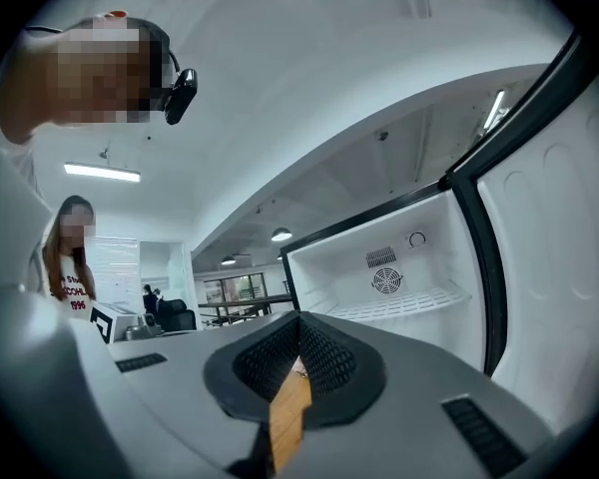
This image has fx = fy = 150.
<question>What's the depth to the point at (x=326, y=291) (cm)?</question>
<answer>Close to 46.3cm.</answer>
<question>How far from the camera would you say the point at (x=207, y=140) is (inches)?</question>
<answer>The point at (x=207, y=140) sits about 86.2in away.</answer>
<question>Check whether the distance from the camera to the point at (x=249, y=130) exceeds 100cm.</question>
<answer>Yes</answer>
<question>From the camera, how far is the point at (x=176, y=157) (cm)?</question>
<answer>About 223.7cm.</answer>
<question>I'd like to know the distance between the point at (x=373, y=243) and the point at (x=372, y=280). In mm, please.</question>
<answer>Approximately 120mm.</answer>
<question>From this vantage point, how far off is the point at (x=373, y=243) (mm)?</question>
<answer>It's about 446mm away.</answer>
